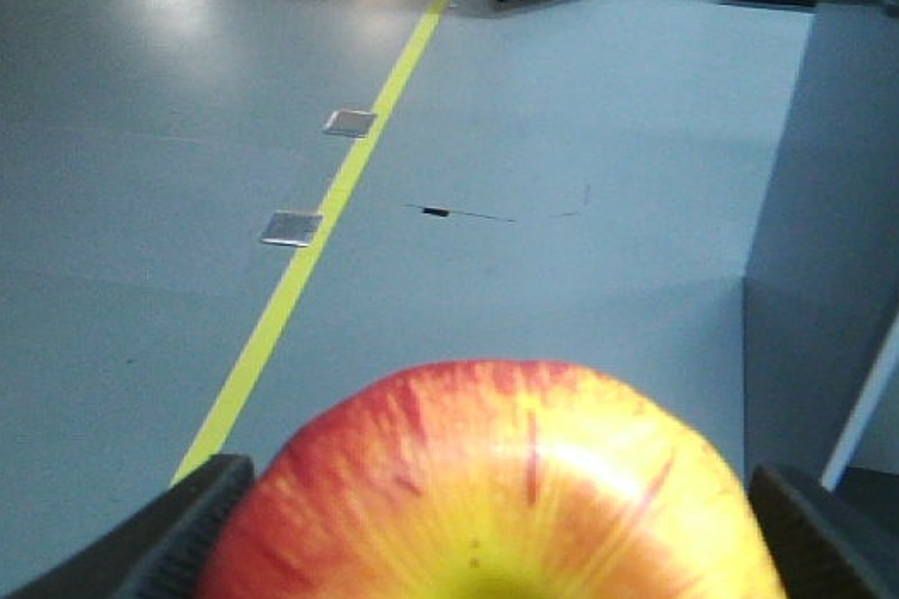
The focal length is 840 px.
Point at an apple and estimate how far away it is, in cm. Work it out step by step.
Pixel: (495, 553)
Opposite edges: (214, 552), (766, 552)
Apparent size = 766 - 214 = 552 px
Actual size ≈ 6.2 cm
Distance from the camera = focal length * actual size / apparent size = 840 * 6.2 / 552 = 9.4 cm
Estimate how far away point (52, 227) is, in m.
1.996
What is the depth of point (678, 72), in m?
2.441
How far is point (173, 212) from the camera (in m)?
2.029
